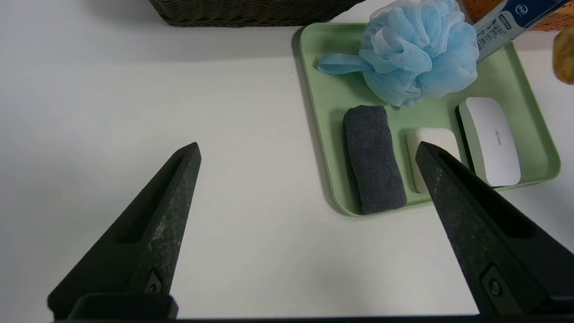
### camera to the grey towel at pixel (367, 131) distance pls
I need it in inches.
13.2 inches

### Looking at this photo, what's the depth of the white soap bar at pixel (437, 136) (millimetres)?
374 millimetres

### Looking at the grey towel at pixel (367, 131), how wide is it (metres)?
0.050 metres

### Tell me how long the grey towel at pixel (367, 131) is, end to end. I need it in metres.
0.126 metres

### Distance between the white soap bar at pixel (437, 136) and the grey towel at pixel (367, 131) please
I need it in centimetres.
10.9 centimetres

